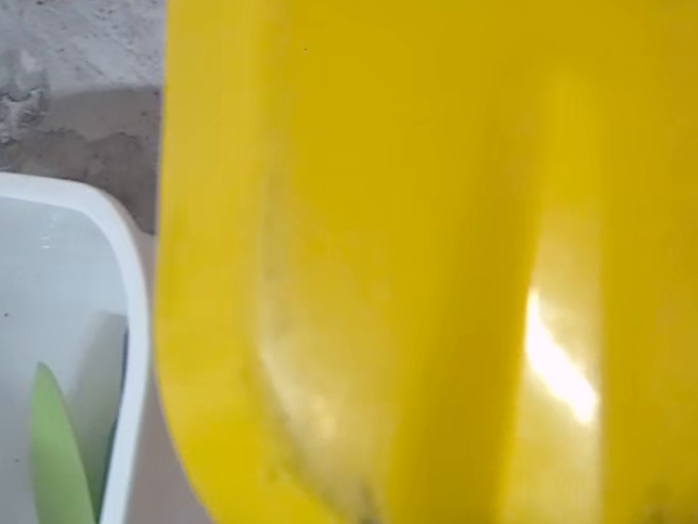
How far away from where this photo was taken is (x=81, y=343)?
1.106ft

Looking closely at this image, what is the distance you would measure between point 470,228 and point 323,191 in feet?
0.040

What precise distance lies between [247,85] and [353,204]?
0.042 feet

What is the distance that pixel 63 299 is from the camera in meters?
0.352

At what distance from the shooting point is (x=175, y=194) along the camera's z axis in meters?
0.072

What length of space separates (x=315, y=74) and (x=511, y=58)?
15mm

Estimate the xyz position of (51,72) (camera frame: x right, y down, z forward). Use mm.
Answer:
(-146, -90, 394)

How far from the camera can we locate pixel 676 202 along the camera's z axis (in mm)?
52

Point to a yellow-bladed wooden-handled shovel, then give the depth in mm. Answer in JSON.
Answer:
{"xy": [563, 56], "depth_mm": 51}

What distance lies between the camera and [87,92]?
371 millimetres

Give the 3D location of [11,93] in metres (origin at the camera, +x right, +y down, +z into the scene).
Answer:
(-0.174, -0.084, 0.417)

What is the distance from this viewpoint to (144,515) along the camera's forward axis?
7.66 inches

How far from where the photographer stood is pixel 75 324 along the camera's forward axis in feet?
1.123

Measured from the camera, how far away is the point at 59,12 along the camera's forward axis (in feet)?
1.315
